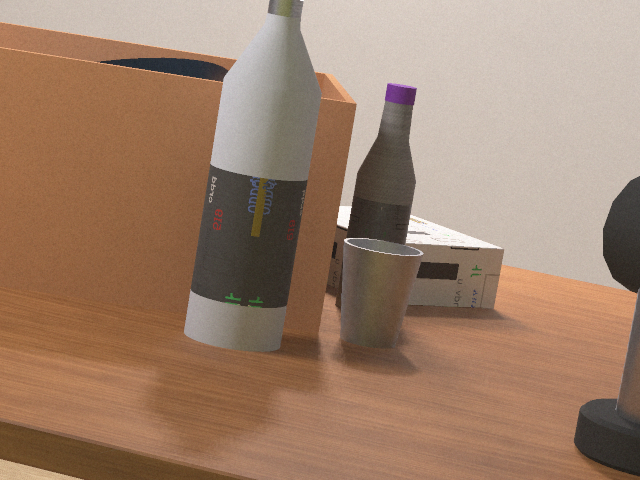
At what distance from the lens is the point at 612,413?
5.808 feet

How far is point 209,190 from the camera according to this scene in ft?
6.389

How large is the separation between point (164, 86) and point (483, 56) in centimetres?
356.8

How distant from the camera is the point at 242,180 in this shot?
1921mm

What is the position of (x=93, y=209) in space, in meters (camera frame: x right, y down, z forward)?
(-0.211, -0.028, 2.045)

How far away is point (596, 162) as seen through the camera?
5567mm

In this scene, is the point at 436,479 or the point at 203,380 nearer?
the point at 436,479

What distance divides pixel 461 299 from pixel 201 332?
46.6 cm

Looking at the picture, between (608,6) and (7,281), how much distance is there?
365.7 centimetres

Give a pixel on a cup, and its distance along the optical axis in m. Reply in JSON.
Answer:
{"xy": [376, 290], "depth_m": 2.036}

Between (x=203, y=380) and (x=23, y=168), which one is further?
(x=23, y=168)

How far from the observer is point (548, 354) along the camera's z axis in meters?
2.161

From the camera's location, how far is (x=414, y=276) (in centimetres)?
205.4

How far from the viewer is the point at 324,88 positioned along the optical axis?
231.0cm

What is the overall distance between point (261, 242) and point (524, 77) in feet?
12.079

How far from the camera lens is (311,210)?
2059mm

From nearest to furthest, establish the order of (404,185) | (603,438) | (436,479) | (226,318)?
(436,479) → (603,438) → (226,318) → (404,185)

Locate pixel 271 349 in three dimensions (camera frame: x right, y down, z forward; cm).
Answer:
(-4.3, 9.8, 196.2)
